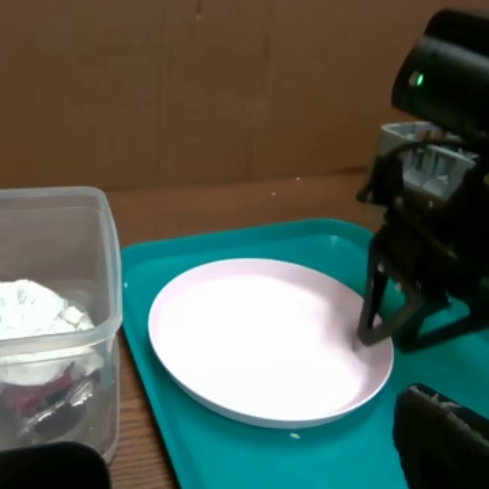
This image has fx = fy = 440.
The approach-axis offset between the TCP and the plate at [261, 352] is 20.2 centimetres.
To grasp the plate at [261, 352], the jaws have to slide right.
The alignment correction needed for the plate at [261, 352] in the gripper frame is 5.9 centimetres to the right and 15.3 centimetres down.
